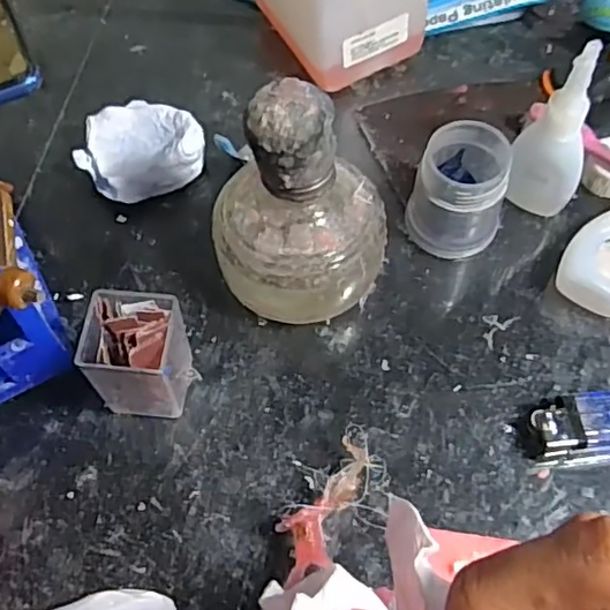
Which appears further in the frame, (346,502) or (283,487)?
(283,487)

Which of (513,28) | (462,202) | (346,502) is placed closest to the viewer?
(346,502)

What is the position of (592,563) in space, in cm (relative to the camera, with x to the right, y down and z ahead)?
(4.9, 4.4, 11.1)

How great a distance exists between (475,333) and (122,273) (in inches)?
6.79

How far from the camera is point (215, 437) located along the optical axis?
0.930 ft

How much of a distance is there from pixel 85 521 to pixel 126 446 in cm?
3.4

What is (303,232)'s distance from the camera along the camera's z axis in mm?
277

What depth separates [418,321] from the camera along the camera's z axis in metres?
0.312

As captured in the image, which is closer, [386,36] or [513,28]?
[386,36]

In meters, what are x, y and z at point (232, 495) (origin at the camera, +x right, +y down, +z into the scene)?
(-0.030, 0.079, 0.270)

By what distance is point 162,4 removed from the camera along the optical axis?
438mm

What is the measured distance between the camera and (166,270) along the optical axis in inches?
13.05

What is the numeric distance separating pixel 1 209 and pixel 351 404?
0.160 m

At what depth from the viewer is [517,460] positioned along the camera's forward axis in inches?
10.79

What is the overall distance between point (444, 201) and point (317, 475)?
133mm

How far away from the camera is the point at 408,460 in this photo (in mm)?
276

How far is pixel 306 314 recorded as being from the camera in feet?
1.011

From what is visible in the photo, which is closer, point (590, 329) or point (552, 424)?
point (552, 424)

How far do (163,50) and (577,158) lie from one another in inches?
9.81

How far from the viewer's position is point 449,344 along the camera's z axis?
1.000 ft

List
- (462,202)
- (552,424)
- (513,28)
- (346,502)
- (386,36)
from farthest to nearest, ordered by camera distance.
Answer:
(513,28) → (386,36) → (462,202) → (552,424) → (346,502)

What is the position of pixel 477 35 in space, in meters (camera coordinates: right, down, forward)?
(0.103, -0.160, 0.411)

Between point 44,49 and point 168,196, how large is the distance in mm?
139
